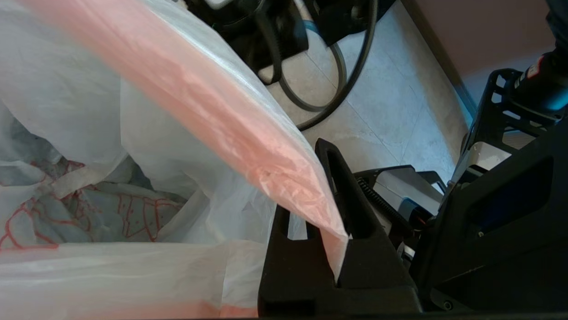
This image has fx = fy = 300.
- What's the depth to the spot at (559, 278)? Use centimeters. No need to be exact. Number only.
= 21
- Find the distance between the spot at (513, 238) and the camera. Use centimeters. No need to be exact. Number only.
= 26
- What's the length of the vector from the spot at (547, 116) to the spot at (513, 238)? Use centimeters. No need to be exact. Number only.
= 37
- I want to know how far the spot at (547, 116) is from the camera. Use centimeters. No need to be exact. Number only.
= 49
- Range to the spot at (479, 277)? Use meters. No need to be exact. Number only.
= 0.30
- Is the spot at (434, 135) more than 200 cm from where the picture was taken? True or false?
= false
